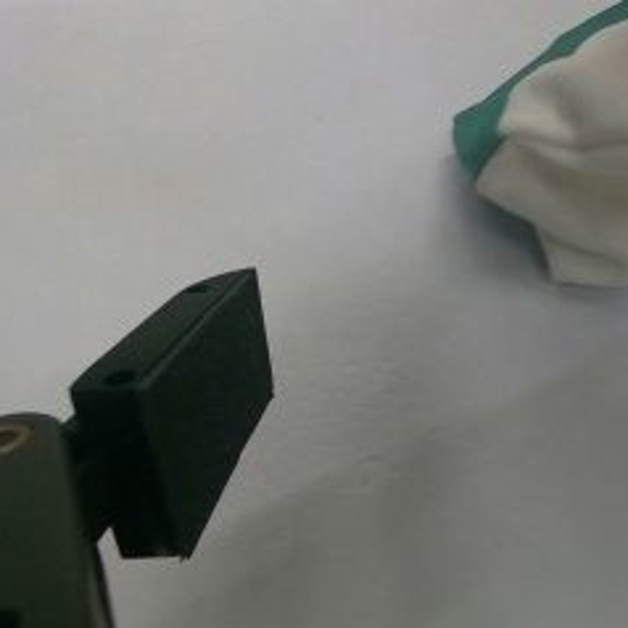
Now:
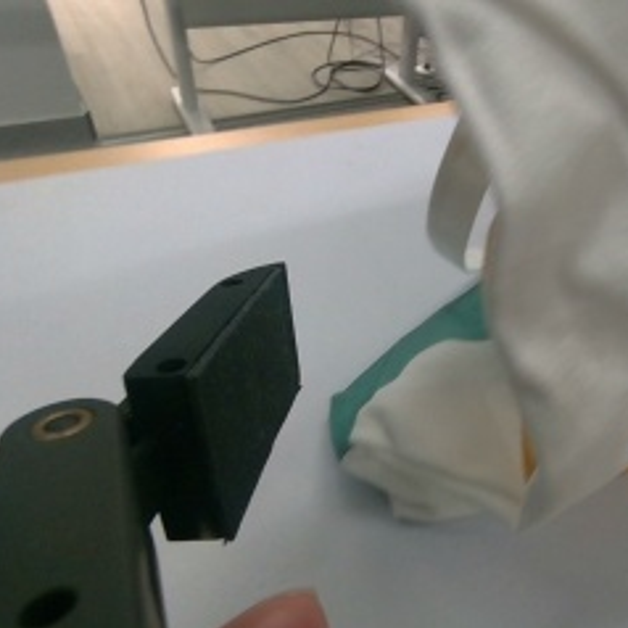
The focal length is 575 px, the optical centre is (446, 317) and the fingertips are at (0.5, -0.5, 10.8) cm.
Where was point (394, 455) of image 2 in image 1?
[568, 146]
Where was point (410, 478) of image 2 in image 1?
[588, 195]
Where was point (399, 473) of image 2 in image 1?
[570, 182]
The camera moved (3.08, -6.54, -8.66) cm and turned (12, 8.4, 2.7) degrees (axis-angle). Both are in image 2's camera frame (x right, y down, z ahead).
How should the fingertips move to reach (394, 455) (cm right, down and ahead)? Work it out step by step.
Same point in image 1: (568, 146)
Lens distortion: small
Corrected for the turn = (568, 146) rotated by (-12, -8.4, -2.7) degrees = (474, 270)
Disparity in y = 270 − 455 = -185 px
Pixels from centre = 270 − 317 = -47 px
Depth = (focal length × move down − pixels from centre × move ahead) ÷ disparity = (575 × (-6.54) − (-47) × (-8.66)) ÷ (-185) = (-3760.5 − 407.02) ÷ (-185) = -4167.52 ÷ (-185) = 22.5 cm
Right of the camera = (x − centre x) × depth ÷ focal length = (394 − 446) × 22.5 ÷ 575 = -2.0 cm
Down from the camera = (y − centre y) × depth ÷ focal length = (455 − 317) × 22.5 ÷ 575 = 5.4 cm
From the fingertips = (right, down, depth) − fingertips = (-2.0, 5.4, 22.5) − (0.5, -0.5, 10.8) = (-2.5, 5.9, 11.7) cm
Between the fingers? no
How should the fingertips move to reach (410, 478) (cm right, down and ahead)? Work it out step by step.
Same point in image 1: (588, 195)
Lens distortion: small
Corrected for the turn = (588, 195) rotated by (-12, -8.4, -2.7) degrees = (496, 315)
Disparity in y = 315 − 478 = -163 px
Pixels from centre = 315 − 317 = -2 px
Depth = (focal length × move down − pixels from centre × move ahead) ÷ disparity = (575 × (-6.54) − (-2) × (-8.66)) ÷ (-163) = (-3760.5 − 17.32) ÷ (-163) = -3777.82 ÷ (-163) = 23.2 cm
Right of the camera = (x − centre x) × depth ÷ focal length = (410 − 446) × 23.2 ÷ 575 = -1.5 cm
Down from the camera = (y − centre y) × depth ÷ focal length = (478 − 317) × 23.2 ÷ 575 = 6.5 cm
From the fingertips = (right, down, depth) − fingertips = (-1.5, 6.5, 23.2) − (0.5, -0.5, 10.8) = (-2.0, 7.0, 12.4) cm
Between the fingers? no
